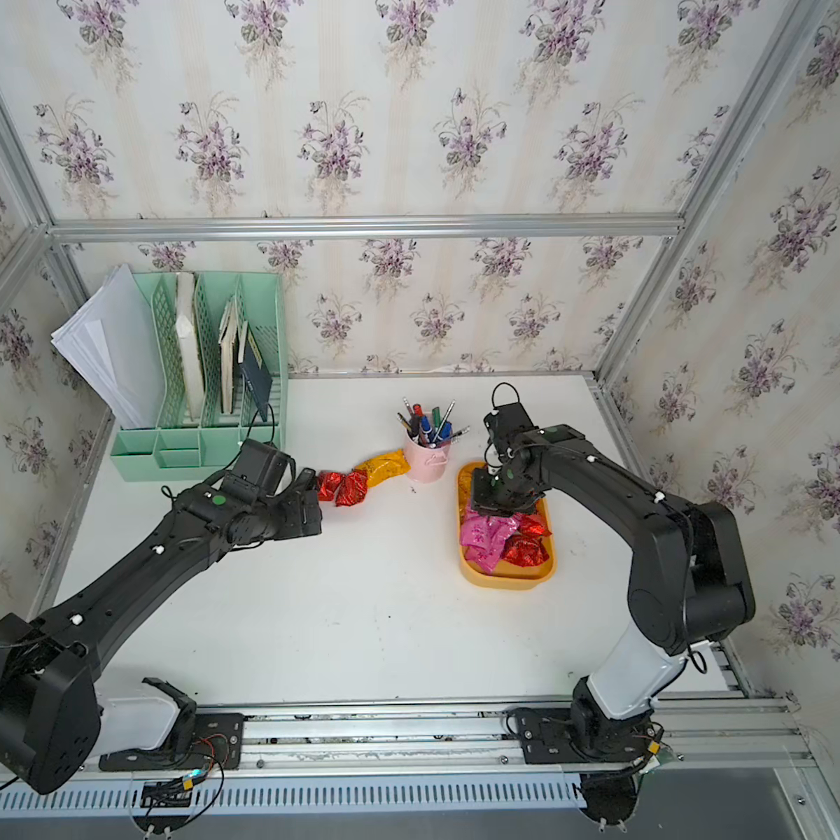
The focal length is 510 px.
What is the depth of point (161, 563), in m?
0.51
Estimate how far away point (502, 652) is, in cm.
84.3
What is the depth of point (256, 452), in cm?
64.0
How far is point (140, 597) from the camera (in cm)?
58.1
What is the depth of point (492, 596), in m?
0.90
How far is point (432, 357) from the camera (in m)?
1.25
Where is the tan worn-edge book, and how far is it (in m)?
(227, 339), 1.001 m
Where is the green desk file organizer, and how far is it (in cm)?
(220, 344), 99.9 cm
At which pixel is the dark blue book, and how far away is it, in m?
(254, 367), 1.127 m
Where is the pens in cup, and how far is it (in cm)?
(435, 431), 101.4 cm
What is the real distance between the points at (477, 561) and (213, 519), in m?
0.54
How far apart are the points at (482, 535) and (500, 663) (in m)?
0.21
